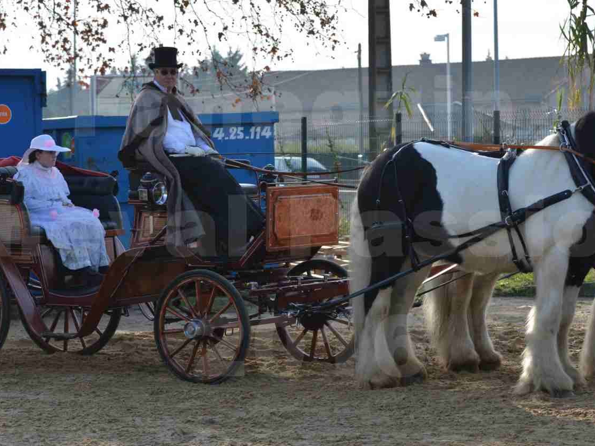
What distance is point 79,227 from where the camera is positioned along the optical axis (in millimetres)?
6708

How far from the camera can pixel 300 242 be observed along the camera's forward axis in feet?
20.7

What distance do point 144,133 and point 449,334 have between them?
2235 mm

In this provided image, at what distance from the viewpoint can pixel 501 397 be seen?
557cm

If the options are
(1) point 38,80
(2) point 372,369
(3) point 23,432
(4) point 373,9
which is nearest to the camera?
(3) point 23,432

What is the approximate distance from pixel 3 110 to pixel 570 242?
567 cm

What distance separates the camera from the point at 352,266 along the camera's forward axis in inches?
243

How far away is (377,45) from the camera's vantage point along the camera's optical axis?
50.8 ft

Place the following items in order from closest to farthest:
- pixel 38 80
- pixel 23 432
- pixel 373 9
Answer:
1. pixel 23 432
2. pixel 38 80
3. pixel 373 9

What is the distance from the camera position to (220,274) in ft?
21.0

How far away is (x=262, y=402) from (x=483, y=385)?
1339 mm

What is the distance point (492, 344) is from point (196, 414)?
239 centimetres

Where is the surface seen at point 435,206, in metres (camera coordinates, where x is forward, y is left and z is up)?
(5.93, -0.79, 0.09)

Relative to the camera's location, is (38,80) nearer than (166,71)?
No

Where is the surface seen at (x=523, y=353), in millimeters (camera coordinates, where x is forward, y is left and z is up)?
(5909, -1293, -746)

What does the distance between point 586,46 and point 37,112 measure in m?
5.58

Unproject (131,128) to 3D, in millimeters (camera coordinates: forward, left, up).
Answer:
(6247, 994, 568)

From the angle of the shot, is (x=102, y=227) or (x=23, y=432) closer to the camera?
(x=23, y=432)

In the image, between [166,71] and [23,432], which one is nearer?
[23,432]

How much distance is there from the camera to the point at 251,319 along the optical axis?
635cm

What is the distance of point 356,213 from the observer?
6.29 m

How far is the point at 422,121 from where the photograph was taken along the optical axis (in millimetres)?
14046

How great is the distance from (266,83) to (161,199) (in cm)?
611
